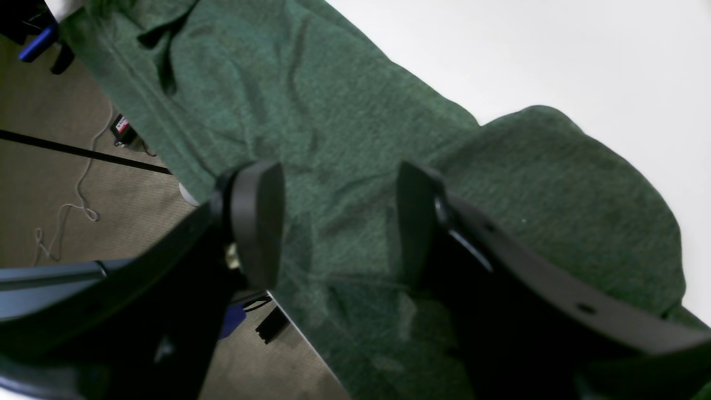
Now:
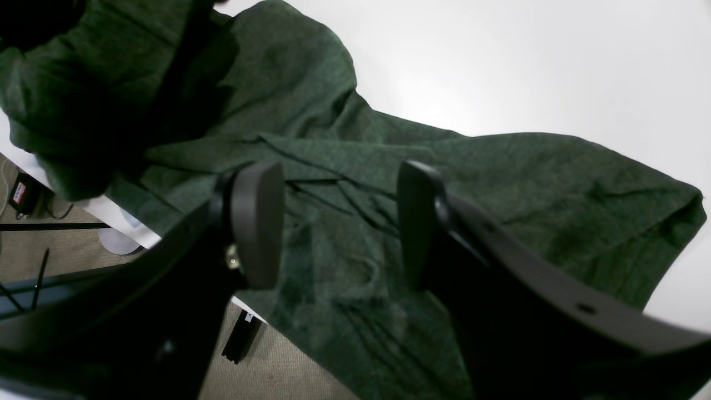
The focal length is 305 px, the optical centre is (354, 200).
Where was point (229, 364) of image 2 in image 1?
[259, 341]
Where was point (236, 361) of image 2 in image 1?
[267, 341]
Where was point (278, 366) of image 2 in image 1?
[303, 360]
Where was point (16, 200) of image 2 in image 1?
[119, 129]
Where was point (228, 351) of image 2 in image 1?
[262, 328]
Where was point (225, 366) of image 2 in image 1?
[255, 341]
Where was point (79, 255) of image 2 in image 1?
[159, 193]
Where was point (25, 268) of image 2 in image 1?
[113, 190]
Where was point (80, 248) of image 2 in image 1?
[161, 188]
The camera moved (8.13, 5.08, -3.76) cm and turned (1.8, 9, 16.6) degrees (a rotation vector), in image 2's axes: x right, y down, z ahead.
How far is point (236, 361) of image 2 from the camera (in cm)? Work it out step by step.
In image 1: (267, 341)
Lens distortion: small
With the camera's turn undone = (267, 341) rotated by (-1.8, -9, -16.6) degrees = (261, 387)
Shift in y = 387 − 361 = 26 px
Pixels from centre = 387 − 200 = 187 px
Depth = (focal length × move down − pixels from centre × move ahead) ÷ shift = (305 × 5.08 − 187 × (-3.76)) ÷ 26 = (1549.4 − (-703.12)) ÷ 26 = 2252.52 ÷ 26 = 86.6 cm
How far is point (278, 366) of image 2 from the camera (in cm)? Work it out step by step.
In image 1: (303, 360)
Lens distortion: small
With the camera's turn undone = (303, 360) rotated by (-1.8, -9, -16.6) degrees = (304, 392)
Shift in x = 304 − 278 = 26 px
Pixels from centre = 304 − 354 = -50 px
Depth = (focal length × move right − pixels from centre × move ahead) ÷ shift = (305 × 8.13 − (-50) × (-3.76)) ÷ 26 = (2479.65 − 188) ÷ 26 = 2291.65 ÷ 26 = 88.1 cm
